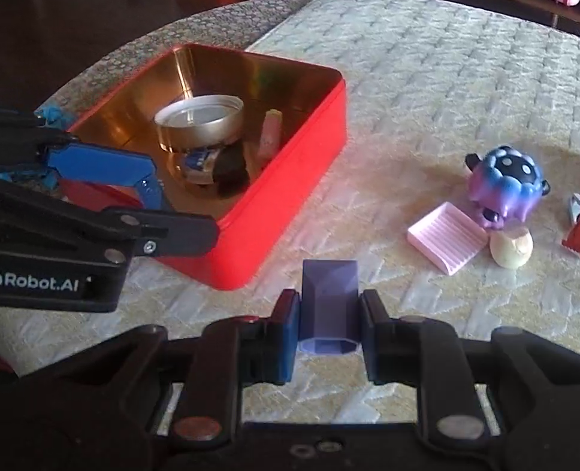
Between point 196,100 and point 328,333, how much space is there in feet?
1.004

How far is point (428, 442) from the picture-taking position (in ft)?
0.182

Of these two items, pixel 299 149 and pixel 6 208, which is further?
pixel 299 149

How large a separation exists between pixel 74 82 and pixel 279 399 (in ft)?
1.589

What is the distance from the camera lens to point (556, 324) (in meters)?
0.242

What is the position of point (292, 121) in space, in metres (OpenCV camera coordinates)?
(0.002, -0.097, 0.376)

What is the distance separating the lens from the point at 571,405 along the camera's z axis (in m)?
0.055

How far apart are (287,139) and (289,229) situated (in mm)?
88

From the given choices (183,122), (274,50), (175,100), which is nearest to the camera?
(183,122)

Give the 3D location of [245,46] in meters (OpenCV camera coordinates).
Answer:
(-0.057, -0.229, 0.511)

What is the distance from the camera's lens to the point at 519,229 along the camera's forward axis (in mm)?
269

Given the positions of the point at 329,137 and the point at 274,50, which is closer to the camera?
the point at 329,137

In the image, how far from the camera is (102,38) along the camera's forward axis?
177.6 centimetres

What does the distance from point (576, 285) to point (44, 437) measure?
30.5 cm

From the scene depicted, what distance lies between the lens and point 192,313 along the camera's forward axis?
0.281m

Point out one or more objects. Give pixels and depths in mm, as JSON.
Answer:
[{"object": "red rectangular metal tin", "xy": [281, 195], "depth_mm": 292}, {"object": "cream quilted cloth mat", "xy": [461, 75], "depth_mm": 421}, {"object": "purple faceted block", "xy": [329, 309], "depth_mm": 138}]

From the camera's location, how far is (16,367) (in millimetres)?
268

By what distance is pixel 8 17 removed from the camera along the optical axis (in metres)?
2.348
